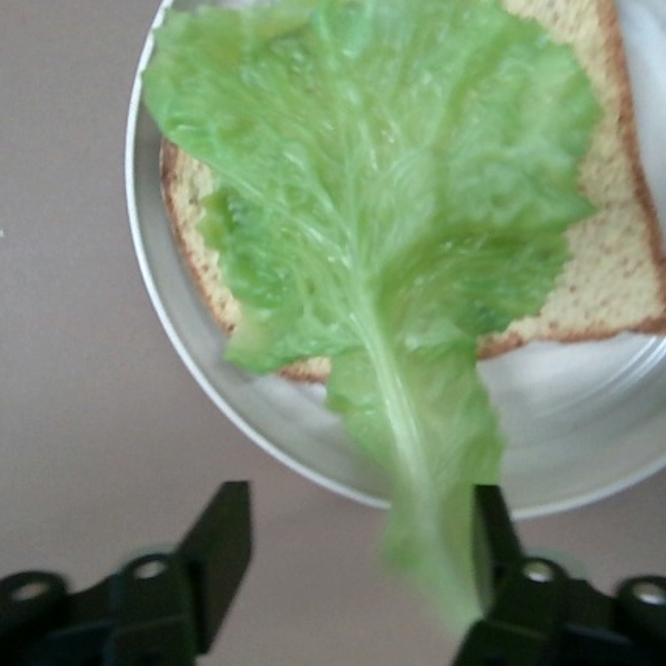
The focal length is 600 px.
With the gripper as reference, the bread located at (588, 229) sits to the right.
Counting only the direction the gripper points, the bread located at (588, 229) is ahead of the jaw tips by 0.6 in.
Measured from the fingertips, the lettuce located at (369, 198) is 3.3 in away.
